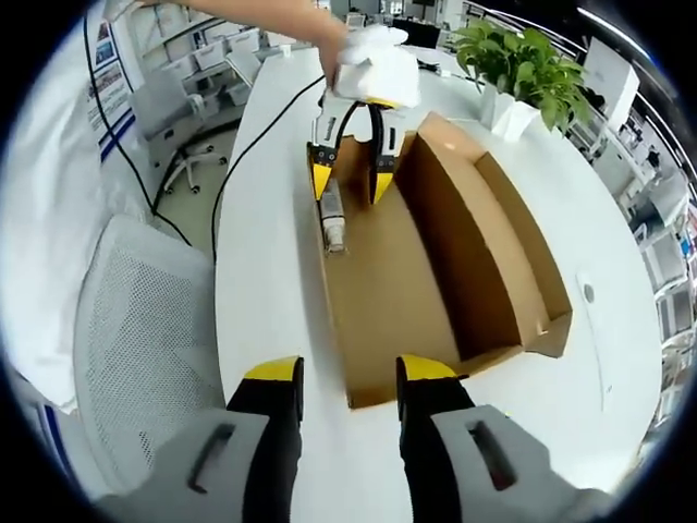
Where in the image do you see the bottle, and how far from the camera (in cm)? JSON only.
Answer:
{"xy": [332, 213], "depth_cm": 28.1}

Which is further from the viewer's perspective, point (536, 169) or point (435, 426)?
point (536, 169)

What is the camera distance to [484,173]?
0.33 meters

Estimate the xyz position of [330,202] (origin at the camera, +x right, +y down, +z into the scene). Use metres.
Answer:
(-0.025, -0.072, 0.290)

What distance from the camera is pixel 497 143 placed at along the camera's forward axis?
0.42 m

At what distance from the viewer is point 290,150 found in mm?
397

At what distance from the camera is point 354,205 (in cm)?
32.3

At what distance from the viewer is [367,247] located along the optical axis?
292 mm

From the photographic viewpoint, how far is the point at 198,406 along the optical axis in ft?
0.60

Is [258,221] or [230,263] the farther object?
[258,221]

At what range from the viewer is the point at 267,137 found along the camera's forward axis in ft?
1.40

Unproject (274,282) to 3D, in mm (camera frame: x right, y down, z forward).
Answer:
(-94, 31, 276)

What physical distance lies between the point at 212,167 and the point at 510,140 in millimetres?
1945

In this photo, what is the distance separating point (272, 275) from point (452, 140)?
33.3 cm

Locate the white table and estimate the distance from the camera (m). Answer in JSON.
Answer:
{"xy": [267, 262], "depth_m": 0.289}

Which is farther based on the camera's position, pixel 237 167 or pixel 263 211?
pixel 237 167

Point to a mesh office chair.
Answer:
(142, 327)

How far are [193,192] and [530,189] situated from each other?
1940 millimetres

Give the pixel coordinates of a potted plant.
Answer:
(523, 65)

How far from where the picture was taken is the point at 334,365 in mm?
230

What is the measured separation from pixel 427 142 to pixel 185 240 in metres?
1.52

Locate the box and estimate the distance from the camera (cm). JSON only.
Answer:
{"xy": [398, 300], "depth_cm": 26.0}
